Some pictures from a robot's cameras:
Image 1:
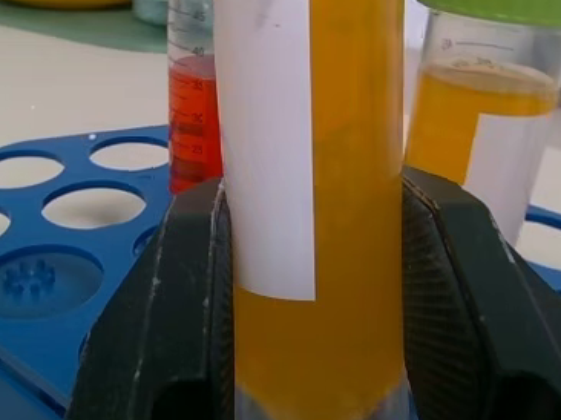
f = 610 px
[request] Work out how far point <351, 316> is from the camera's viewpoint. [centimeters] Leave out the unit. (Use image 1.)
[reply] 8.6
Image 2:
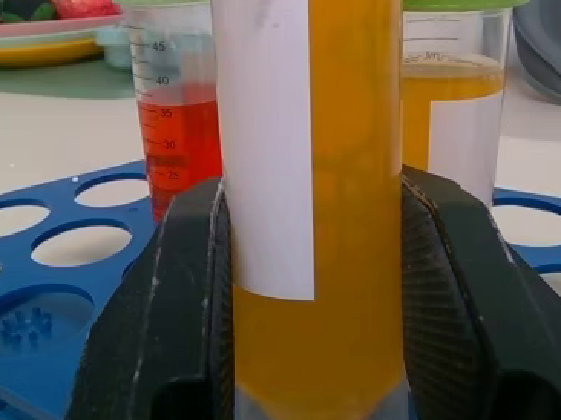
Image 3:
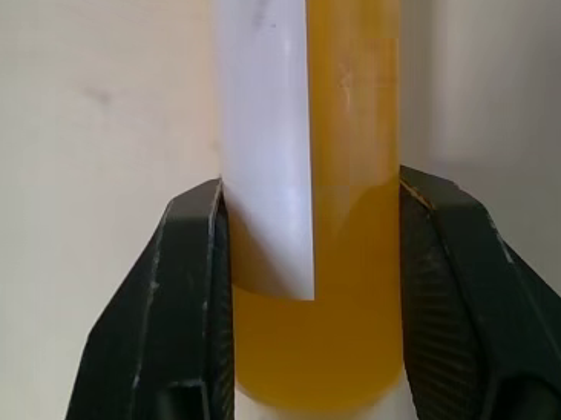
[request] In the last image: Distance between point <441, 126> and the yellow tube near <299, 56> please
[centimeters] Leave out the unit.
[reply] 4.3
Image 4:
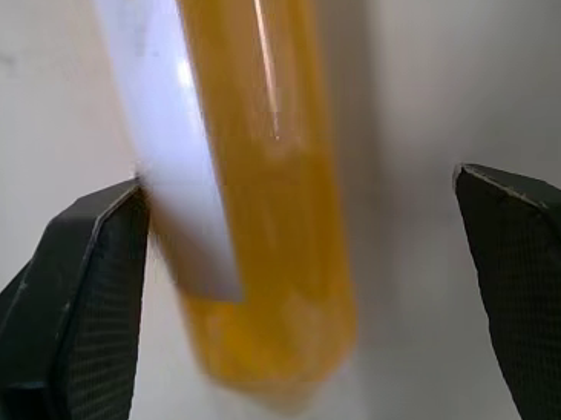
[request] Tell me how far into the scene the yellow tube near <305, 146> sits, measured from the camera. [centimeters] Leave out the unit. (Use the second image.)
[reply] 7.8
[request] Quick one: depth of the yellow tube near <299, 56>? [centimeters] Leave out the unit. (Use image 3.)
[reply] 7.3
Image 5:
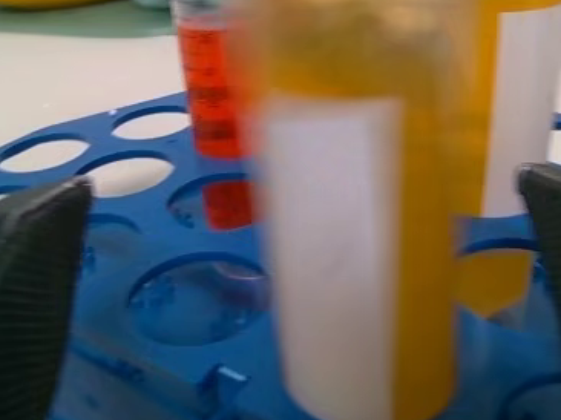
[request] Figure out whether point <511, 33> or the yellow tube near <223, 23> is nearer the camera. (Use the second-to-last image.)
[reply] yellow tube near <223, 23>
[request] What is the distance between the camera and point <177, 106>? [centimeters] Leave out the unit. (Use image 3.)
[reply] 10.5
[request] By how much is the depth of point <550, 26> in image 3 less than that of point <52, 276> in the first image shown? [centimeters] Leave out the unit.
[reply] 3.0
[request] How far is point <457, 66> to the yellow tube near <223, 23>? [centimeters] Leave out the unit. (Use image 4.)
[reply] 4.4
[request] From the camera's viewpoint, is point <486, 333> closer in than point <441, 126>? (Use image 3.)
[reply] yes
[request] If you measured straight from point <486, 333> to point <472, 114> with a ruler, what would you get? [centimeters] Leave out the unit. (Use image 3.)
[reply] 5.5
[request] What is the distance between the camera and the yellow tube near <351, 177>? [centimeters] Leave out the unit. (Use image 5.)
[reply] 7.0
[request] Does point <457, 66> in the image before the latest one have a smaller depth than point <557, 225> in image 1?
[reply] yes
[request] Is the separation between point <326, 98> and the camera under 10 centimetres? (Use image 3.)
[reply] yes
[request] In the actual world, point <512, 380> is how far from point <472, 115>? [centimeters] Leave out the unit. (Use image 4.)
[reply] 4.3
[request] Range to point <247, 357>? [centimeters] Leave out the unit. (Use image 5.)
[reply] 10.0
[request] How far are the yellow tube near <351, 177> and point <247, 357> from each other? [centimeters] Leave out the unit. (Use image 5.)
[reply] 4.3
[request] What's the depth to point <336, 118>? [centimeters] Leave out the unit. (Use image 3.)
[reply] 7.6
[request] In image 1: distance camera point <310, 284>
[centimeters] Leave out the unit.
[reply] 8.3
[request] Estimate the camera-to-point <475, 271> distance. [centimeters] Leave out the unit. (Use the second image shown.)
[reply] 6.8
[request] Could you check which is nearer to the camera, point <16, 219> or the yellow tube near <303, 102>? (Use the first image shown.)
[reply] yellow tube near <303, 102>
